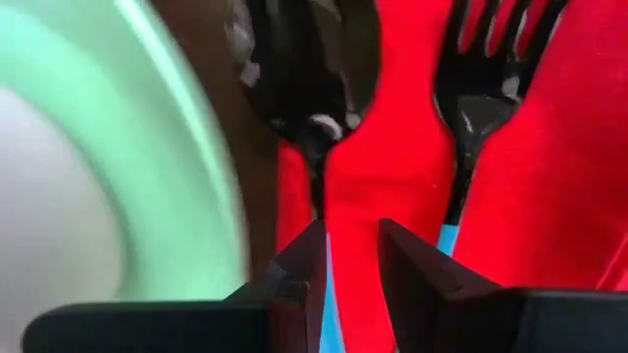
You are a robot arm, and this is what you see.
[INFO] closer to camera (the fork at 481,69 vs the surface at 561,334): the surface at 561,334
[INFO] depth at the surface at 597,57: 8.0 centimeters
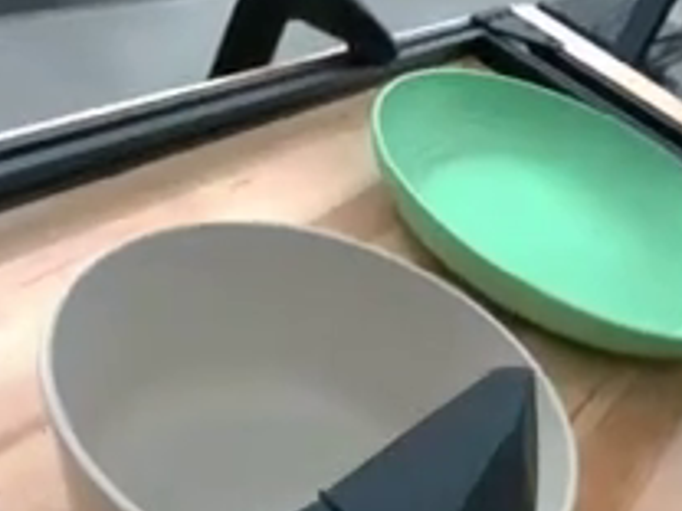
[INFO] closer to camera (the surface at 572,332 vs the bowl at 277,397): the bowl at 277,397
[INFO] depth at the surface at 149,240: 38.0 centimeters
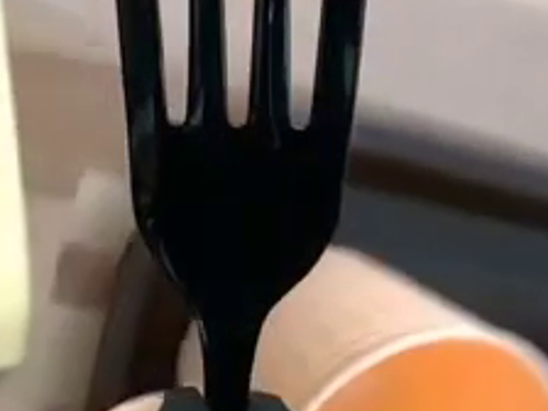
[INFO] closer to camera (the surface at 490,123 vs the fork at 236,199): the fork at 236,199
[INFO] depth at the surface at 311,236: 9.9 centimeters
